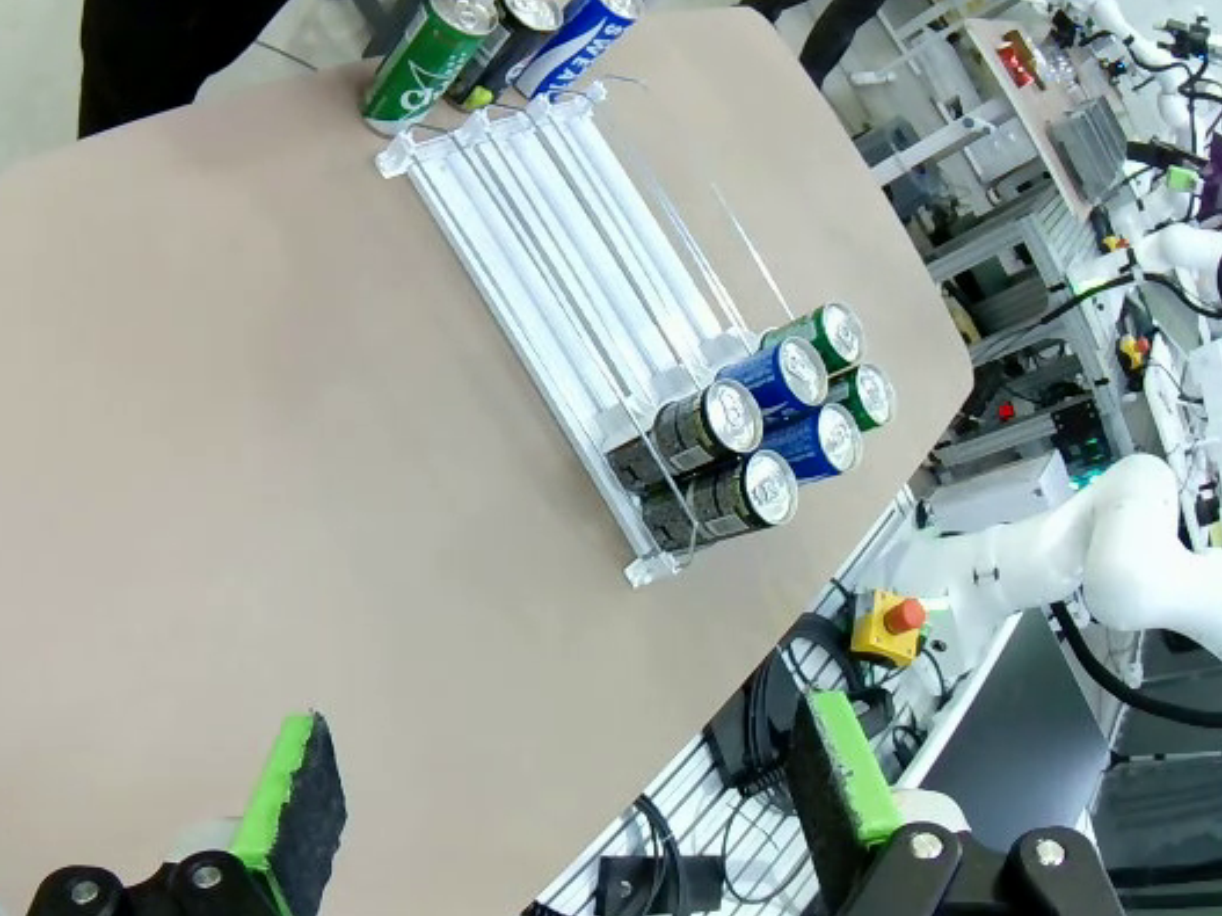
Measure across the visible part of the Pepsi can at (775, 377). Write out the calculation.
Actual size ≈ 5.3 cm
Edges: (761, 349), (794, 415)
Apparent size = sqrt((794 - 761)^2 + (415 - 349)^2) = 74 px
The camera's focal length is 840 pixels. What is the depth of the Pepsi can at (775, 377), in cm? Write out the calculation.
Distance = focal length * actual size / apparent size = 840 * 5.3 / 74 = 60.2 cm
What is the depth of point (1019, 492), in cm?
208.2
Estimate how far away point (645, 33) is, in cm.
81.9
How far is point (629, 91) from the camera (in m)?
0.77
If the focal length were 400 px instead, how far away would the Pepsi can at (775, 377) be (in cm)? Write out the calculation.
Distance = focal length * actual size / apparent size = 400 * 5.3 / 74 = 28.6 cm
